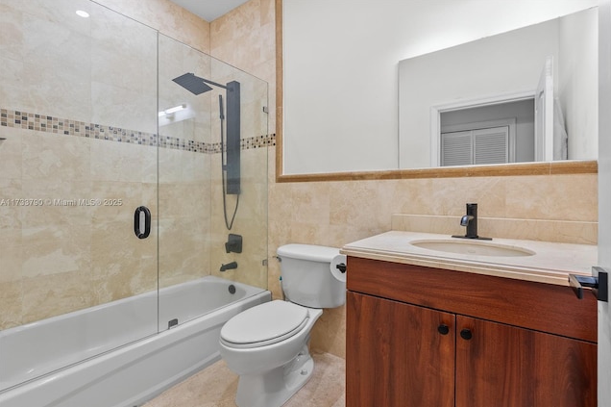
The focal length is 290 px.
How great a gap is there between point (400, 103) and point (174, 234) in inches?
66.0

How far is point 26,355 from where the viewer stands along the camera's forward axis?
152 cm

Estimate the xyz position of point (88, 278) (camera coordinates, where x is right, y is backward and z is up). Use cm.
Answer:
(-133, -179, -46)

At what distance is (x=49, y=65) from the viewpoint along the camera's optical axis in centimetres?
160

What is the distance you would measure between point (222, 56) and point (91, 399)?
2.38 metres

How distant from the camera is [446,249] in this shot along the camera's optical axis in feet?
4.25

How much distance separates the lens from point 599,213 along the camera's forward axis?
1.81ft

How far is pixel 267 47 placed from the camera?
2105 millimetres

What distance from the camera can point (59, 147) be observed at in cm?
165

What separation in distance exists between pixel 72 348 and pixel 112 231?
688mm

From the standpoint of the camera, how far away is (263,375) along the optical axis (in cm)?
144

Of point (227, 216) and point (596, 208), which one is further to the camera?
point (227, 216)

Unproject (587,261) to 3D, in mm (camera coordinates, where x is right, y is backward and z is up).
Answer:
(818, -841, -167)

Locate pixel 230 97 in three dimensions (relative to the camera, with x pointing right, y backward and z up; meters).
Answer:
(-0.55, -2.12, 0.77)

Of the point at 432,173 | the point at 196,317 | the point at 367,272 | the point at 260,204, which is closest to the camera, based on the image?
the point at 367,272

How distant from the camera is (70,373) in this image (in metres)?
1.22

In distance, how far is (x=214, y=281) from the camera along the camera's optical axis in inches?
86.2

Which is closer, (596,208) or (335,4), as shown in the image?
(596,208)

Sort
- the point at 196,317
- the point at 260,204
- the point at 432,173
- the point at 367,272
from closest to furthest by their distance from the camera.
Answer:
the point at 367,272 → the point at 432,173 → the point at 196,317 → the point at 260,204

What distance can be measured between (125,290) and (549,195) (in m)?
2.41

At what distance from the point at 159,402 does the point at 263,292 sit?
2.79ft

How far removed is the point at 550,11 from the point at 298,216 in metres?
1.60

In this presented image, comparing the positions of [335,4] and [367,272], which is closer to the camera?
[367,272]
